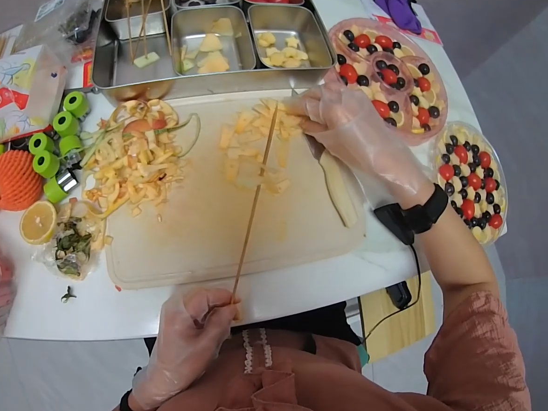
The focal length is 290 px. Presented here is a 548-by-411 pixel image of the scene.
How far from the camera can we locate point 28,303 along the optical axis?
0.259m

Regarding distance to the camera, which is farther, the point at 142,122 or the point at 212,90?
the point at 212,90

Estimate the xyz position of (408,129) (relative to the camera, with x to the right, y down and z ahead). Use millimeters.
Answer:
(214, -117, 408)

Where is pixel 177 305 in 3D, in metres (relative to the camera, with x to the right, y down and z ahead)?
(-0.090, 0.097, 0.253)

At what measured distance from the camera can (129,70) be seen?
409 mm

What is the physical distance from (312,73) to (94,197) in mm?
343

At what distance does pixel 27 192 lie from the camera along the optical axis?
254mm

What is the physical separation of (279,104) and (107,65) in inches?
10.83

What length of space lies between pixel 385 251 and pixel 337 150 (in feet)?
0.524

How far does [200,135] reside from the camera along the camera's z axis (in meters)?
0.352

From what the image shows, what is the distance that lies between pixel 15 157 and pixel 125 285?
0.721ft

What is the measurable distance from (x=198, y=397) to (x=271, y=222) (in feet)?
0.704

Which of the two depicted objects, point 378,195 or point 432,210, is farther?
point 378,195

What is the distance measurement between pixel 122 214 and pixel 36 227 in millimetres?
116

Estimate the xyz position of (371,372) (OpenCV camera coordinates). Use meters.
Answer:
(0.459, 0.741, 1.083)

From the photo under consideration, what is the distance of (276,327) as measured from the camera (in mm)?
439

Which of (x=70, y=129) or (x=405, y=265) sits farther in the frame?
(x=405, y=265)

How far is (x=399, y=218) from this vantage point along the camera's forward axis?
1.120 ft

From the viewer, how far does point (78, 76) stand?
0.337 meters

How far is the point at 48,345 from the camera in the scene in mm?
717

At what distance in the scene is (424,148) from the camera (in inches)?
16.97
